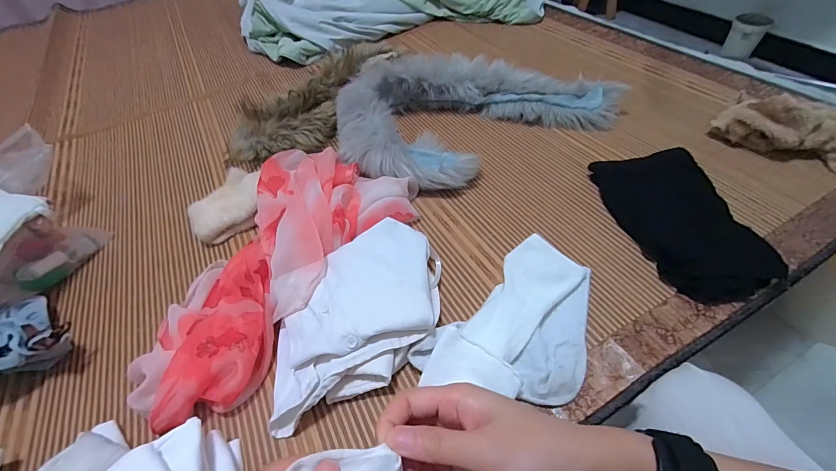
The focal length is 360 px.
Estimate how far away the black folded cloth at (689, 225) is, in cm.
44.8
